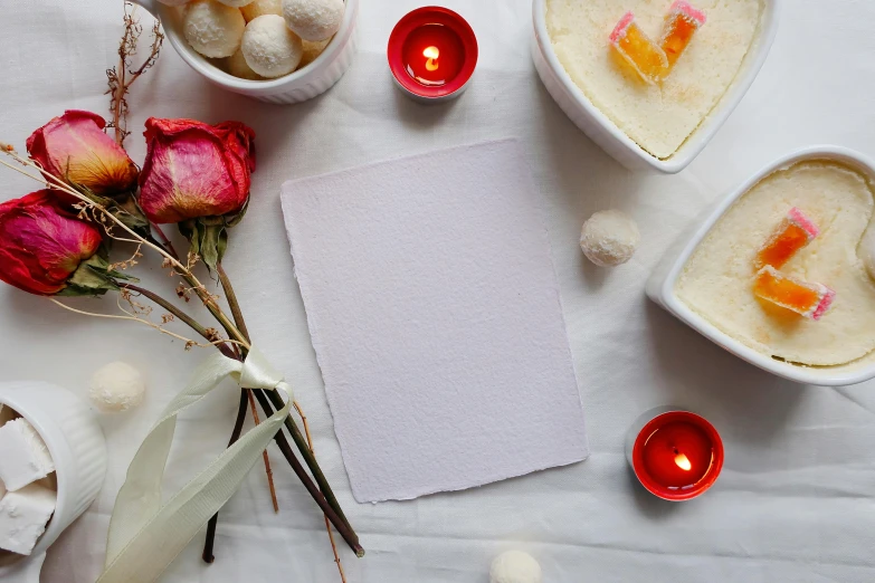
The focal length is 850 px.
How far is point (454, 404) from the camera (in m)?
0.376
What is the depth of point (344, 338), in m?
0.376
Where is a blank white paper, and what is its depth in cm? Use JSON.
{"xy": [436, 322], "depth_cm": 37.6}
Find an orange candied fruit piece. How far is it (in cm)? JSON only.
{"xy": [792, 293], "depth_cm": 33.3}
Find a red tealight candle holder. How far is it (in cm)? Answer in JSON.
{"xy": [433, 54], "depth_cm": 36.4}
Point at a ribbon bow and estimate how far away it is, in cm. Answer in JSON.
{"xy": [196, 499], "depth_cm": 33.9}
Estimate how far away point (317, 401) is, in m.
0.379
